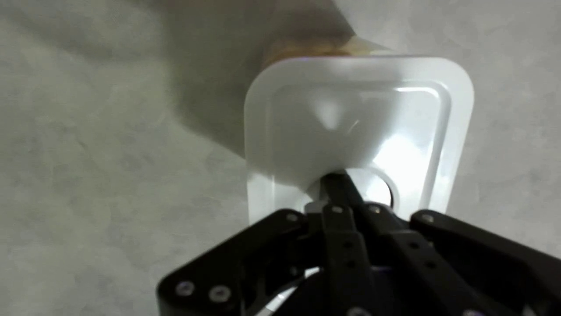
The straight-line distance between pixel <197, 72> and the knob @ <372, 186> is 20.4 cm.
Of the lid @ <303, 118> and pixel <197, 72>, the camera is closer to the lid @ <303, 118>.
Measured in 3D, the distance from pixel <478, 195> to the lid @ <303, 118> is 31.1 cm.
